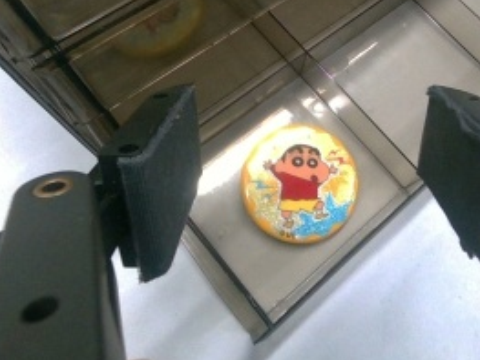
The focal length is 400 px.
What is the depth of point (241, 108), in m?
0.164
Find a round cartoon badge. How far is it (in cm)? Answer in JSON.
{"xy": [300, 172], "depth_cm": 14.6}
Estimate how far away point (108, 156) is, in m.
0.072
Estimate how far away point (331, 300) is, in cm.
14.1
